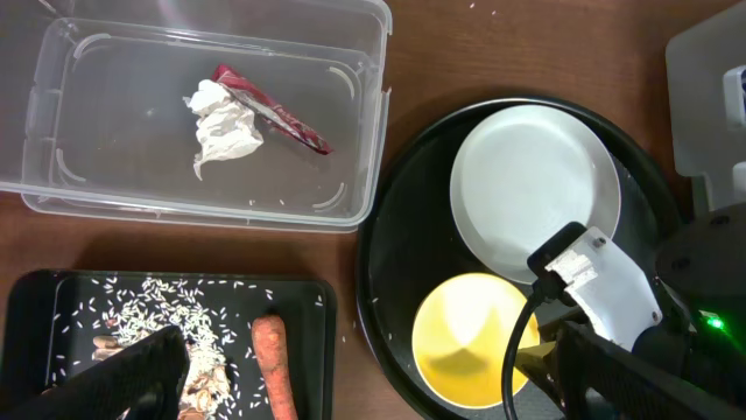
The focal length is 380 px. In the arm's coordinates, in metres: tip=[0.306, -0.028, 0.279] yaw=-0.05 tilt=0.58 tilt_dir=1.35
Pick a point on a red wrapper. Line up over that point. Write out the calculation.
Red wrapper: pixel (226, 76)
Going straight down, the gripper lands at: (340, 277)
Error right in the picture ≈ -0.110 m
Error up in the picture ≈ 0.188 m
Picture right, in the arm's axes = (cos(yaw), sin(yaw)) = (cos(-0.05), sin(-0.05)) = (0.999, -0.050)
Picture up, in the arm's axes = (-sin(yaw), cos(yaw)) = (0.050, 0.999)
Move = error right × picture right + error up × picture up = -0.110 × (0.999, -0.050) + 0.188 × (0.050, 0.999) = (-0.100, 0.193) m
New position = tip + move = (0.306, -0.028) + (-0.100, 0.193) = (0.206, 0.165) m
Length of the move = √((-0.100)² + 0.193²) = 0.217 m
Lined up already (within 0.02 m)? 0.217 ≥ 0.02, so no
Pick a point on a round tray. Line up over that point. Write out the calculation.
Round tray: pixel (413, 251)
Going straight down, the gripper lands at: (340, 277)
Error right in the picture ≈ 0.075 m
Error up in the picture ≈ 0.027 m
Picture right, in the arm's axes = (cos(yaw), sin(yaw)) = (cos(-0.05), sin(-0.05)) = (0.999, -0.050)
Picture up, in the arm's axes = (-sin(yaw), cos(yaw)) = (0.050, 0.999)
Move = error right × picture right + error up × picture up = 0.075 × (0.999, -0.050) + 0.027 × (0.050, 0.999) = (0.076, 0.023) m
New position = tip + move = (0.306, -0.028) + (0.076, 0.023) = (0.382, -0.005) m
Length of the move = √(0.076² + 0.023²) = 0.079 m
Lined up already (within 0.02 m)? 0.079 ≥ 0.02, so no
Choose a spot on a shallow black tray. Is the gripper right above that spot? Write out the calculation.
Shallow black tray: pixel (50, 292)
Going straight down, the gripper lands at: (340, 277)
Error right in the picture ≈ -0.261 m
Error up in the picture ≈ -0.013 m
Picture right, in the arm's axes = (cos(yaw), sin(yaw)) = (cos(-0.05), sin(-0.05)) = (0.999, -0.050)
Picture up, in the arm's axes = (-sin(yaw), cos(yaw)) = (0.050, 0.999)
Move = error right × picture right + error up × picture up = -0.261 × (0.999, -0.050) + (-0.013) × (0.050, 0.999) = (-0.261, 0.000) m
New position = tip + move = (0.306, -0.028) + (-0.261, 0.000) = (0.045, -0.028) m
Length of the move = √((-0.261)² + 0.000²) = 0.261 m
Lined up (within 0.02 m)? 0.261 ≥ 0.02, so no
